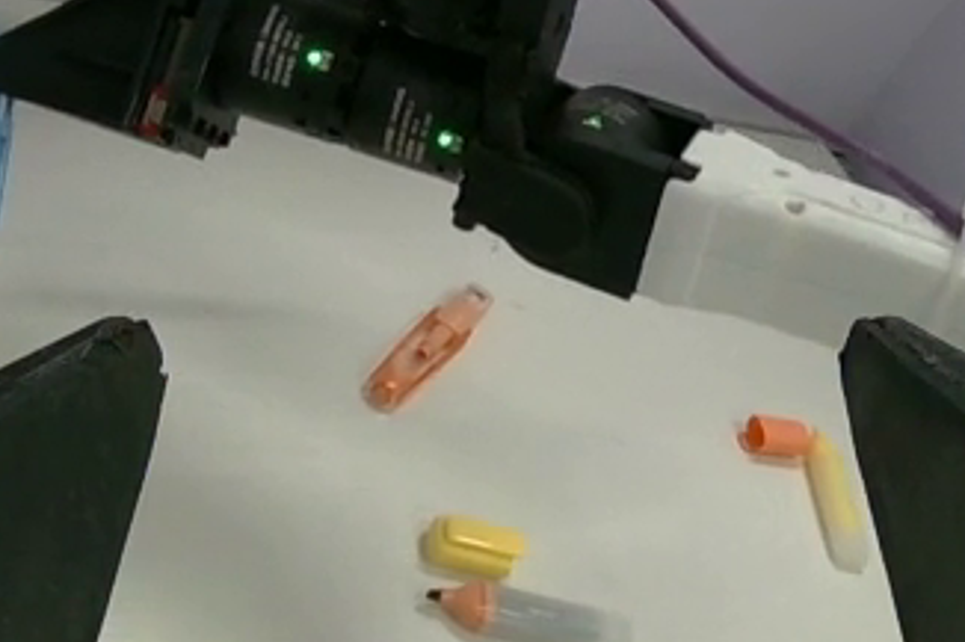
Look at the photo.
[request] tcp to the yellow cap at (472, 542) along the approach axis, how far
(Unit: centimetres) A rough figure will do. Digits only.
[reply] 14
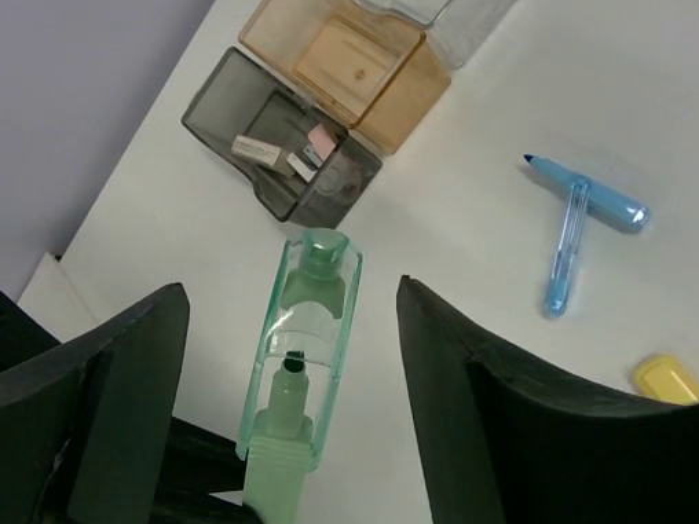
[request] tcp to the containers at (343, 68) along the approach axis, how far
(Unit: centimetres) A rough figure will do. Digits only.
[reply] 32
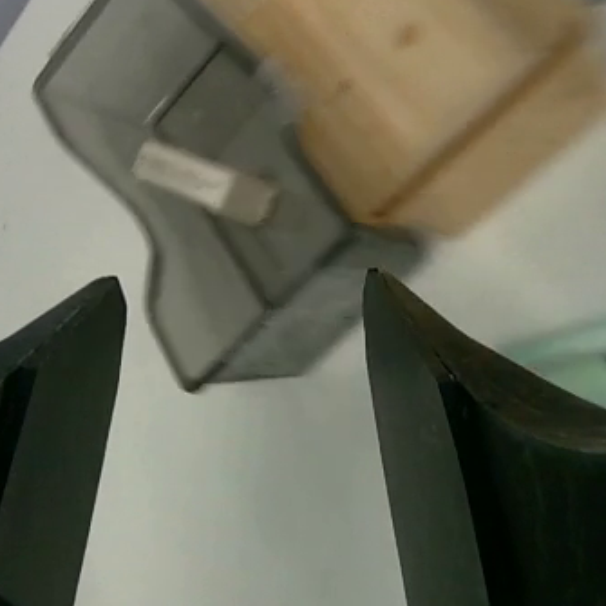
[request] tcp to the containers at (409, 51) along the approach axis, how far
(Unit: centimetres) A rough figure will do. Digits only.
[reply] 14
